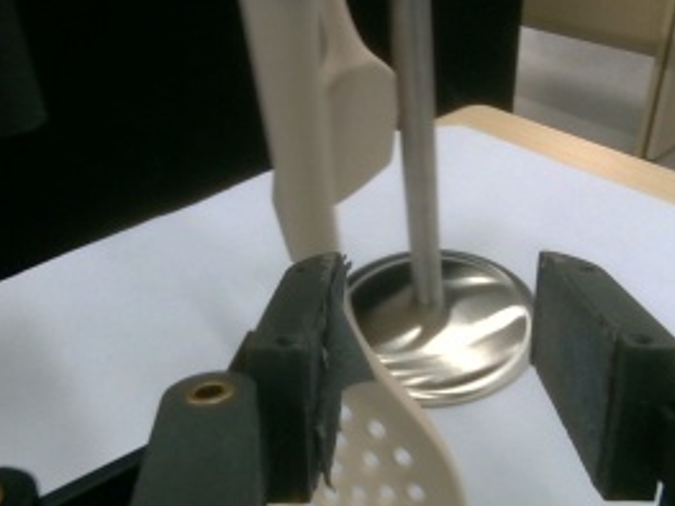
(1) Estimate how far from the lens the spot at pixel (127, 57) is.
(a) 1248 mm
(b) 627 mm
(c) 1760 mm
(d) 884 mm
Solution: (d)
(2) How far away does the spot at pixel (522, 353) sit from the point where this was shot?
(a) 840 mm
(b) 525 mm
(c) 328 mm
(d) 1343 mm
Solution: (c)
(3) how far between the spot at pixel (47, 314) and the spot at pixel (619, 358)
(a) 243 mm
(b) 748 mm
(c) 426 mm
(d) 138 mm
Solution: (c)
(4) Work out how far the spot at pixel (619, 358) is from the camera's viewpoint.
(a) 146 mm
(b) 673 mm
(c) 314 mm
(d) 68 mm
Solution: (d)
